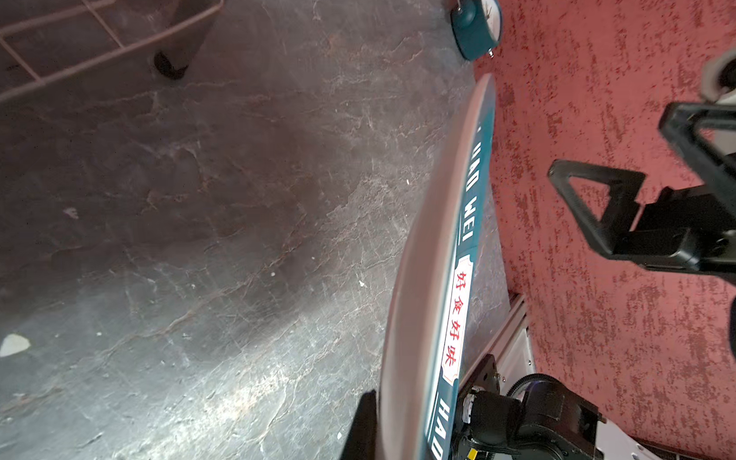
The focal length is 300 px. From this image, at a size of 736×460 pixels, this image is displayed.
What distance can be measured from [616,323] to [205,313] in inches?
26.65

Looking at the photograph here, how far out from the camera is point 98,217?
16.6 cm

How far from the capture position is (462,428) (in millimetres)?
372

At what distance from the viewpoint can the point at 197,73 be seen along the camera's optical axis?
0.685 ft

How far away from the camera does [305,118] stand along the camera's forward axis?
268mm

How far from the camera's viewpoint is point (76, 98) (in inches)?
6.50

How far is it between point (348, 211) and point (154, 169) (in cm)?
15.3

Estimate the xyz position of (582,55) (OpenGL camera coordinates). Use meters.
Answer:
(0.367, 0.277, -0.496)

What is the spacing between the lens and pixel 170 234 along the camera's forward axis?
18.8cm

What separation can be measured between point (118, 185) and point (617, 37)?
0.665m

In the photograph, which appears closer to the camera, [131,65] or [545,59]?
[131,65]

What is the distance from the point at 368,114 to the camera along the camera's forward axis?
32.7 centimetres

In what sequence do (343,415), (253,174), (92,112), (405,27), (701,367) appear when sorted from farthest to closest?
(701,367) → (405,27) → (343,415) → (253,174) → (92,112)

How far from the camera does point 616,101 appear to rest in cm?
47.7

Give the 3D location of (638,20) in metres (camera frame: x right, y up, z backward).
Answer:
(0.417, 0.301, -0.443)

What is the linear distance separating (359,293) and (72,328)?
196mm

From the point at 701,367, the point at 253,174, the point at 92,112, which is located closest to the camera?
the point at 92,112

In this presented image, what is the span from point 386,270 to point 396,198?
81 millimetres

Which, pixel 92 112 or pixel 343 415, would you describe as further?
pixel 343 415

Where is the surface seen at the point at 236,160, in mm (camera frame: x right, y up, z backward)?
(-93, 46, -221)

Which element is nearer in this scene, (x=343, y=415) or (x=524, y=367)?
(x=343, y=415)

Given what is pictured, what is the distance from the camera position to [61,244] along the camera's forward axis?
15.6 centimetres

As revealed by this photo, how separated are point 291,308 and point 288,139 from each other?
12.8cm
